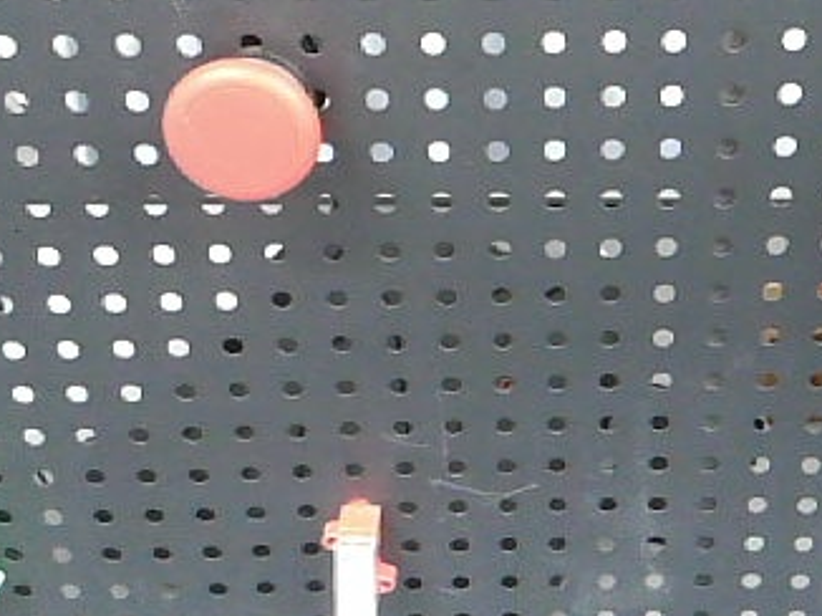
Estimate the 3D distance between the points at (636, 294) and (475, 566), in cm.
11.5
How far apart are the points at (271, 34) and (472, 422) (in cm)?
13.5
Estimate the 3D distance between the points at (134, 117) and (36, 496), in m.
0.140
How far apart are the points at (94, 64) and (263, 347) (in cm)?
9.5
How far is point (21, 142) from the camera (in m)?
0.336
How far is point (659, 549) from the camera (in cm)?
40.4
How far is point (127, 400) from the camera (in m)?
0.373
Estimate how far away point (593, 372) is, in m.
0.373
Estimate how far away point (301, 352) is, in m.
0.366
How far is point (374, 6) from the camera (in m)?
0.320
